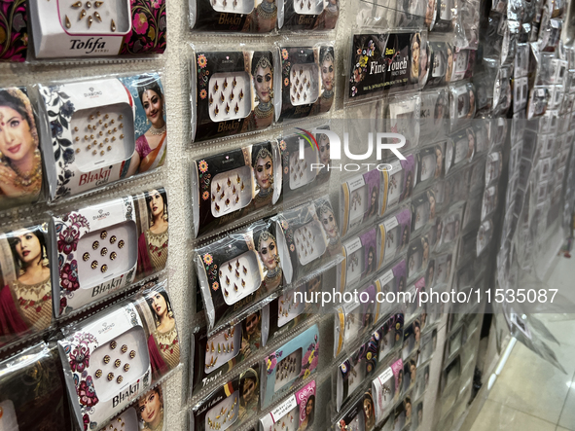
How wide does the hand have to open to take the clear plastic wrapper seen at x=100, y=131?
9.3 centimeters
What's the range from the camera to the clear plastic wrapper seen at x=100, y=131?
53.4 centimeters
